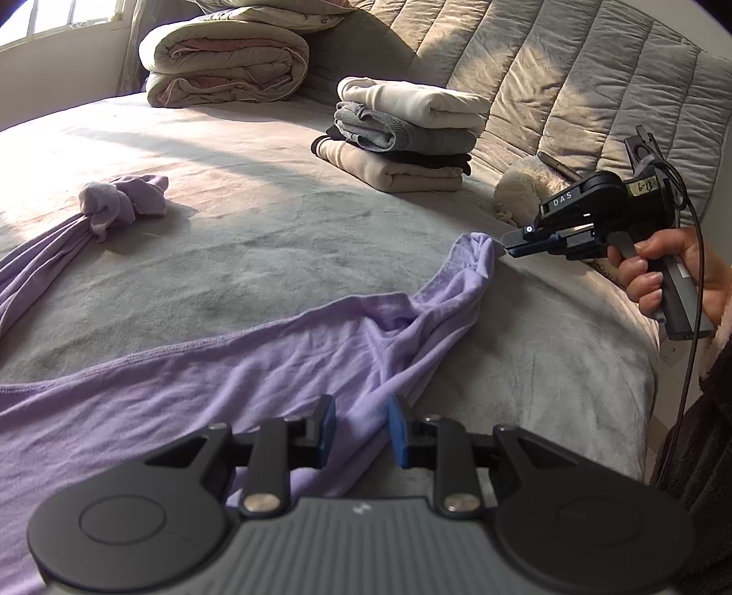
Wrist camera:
Camera distance of the purple garment at 256,366 (centimetres)? Tell me briefly. -> Around 18 cm.
Find the depth of the grey bed cover at 275,238. Use centimetres. Tell me briefly. -> I'd say 28 cm.
depth from camera for the rolled quilt at 223,69
Use centimetres. Tell me briefly. -> It's 73 cm away.
For this photo, is the surface at 272,372 or the surface at 547,331 closer to the camera? Tell me briefly. -> It looks like the surface at 272,372 is nearer.
From the rolled quilt at 223,69, how far is the surface at 411,301 (centimetres)? Tell me briefly. -> It's about 98 cm.
Is the separation between the surface at 213,336 and the camera under 10 cm? -> no
Can you estimate how far the purple garment at 256,366 is from the surface at 272,372 (centimetres)? Tell me briefly. -> Around 1 cm, point to point.
Who is nearer to the camera, the surface at 374,285 or the surface at 241,50? Tell me briefly. -> Pretty sure it's the surface at 374,285.
